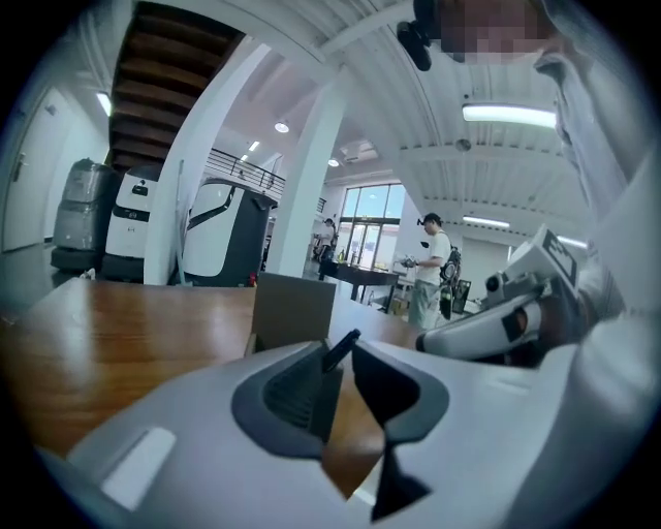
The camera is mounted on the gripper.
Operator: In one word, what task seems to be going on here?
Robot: Grasping
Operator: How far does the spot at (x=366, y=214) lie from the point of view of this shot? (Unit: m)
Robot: roughly 6.62 m
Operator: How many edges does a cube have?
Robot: A cube has 12 edges.
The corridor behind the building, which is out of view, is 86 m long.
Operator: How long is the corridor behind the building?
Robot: The corridor behind the building is 86 m long.
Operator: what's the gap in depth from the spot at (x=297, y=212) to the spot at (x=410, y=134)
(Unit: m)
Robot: roughly 0.64 m
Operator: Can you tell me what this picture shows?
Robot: A fisheye view past a gripper's pale body and dark jaws shows a shiny wooden tabletop with a brownish-grey box-like object on it, in a bright white hall with large machines and people in the background.
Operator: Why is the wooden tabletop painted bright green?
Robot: It isn't green; it's brown.
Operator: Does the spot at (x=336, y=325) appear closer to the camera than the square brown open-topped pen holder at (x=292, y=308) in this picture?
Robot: nope
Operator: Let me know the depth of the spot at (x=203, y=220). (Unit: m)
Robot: roughly 0.96 m
